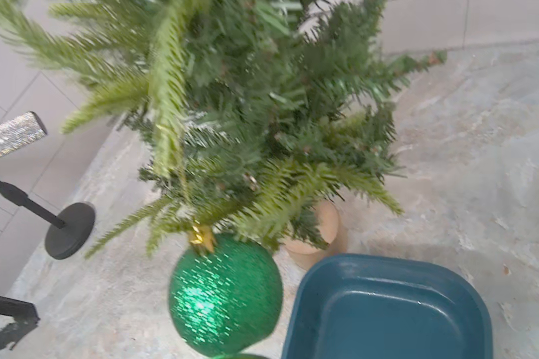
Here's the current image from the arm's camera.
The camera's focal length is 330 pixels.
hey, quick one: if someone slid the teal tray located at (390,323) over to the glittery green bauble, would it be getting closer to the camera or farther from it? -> closer
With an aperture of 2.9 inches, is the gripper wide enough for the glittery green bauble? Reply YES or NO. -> YES
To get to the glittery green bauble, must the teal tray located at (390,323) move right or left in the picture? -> left
